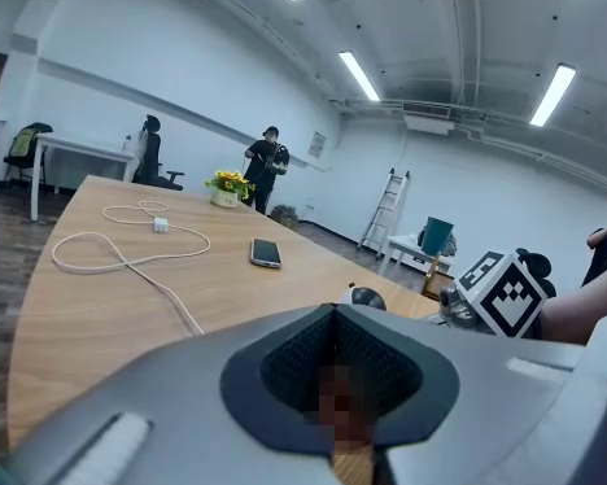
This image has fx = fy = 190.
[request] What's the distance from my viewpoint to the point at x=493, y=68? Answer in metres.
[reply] The depth is 1.277 metres.
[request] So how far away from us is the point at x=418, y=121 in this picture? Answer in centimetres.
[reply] The camera is 275.6 centimetres from the point at x=418, y=121.
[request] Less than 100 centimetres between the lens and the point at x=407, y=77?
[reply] no
